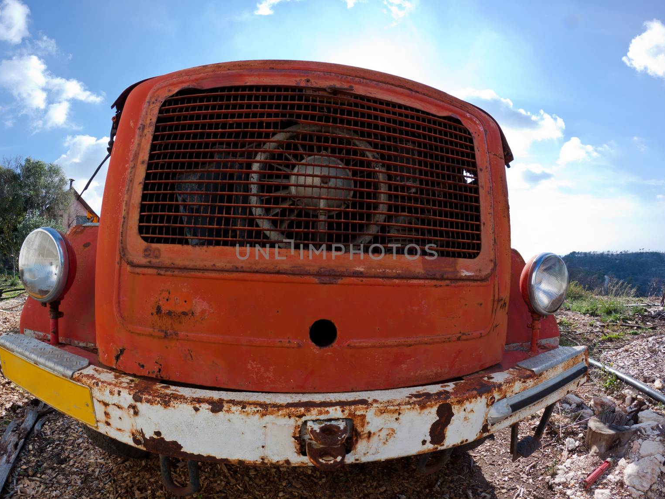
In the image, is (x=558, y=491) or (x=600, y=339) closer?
(x=558, y=491)

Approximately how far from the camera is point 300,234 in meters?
1.59

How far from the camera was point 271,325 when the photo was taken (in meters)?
1.49

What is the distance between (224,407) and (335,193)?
87cm

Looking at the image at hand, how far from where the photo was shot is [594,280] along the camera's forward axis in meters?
20.8

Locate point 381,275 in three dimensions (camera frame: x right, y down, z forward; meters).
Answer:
(0.19, 0.10, 1.55)

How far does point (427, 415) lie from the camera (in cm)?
141

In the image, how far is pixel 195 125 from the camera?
1726mm

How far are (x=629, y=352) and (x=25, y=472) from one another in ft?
19.7

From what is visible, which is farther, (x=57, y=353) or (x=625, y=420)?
(x=625, y=420)

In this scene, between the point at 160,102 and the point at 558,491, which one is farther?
the point at 558,491

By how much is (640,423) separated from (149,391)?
3.28 meters

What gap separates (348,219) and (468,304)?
2.07ft

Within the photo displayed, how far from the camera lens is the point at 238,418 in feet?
4.30

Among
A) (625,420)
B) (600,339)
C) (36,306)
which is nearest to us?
(36,306)

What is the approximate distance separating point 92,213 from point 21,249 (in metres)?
1.39

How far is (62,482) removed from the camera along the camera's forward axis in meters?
2.32

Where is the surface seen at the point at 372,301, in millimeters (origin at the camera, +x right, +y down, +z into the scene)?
(153, 199, 1549)

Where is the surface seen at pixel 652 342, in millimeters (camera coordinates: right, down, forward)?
(4008, 1170, 5067)

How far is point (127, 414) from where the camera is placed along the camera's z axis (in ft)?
4.58

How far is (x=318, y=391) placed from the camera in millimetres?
1500

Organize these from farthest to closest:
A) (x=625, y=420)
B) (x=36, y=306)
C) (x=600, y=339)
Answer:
(x=600, y=339), (x=625, y=420), (x=36, y=306)

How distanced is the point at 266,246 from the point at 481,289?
94 cm
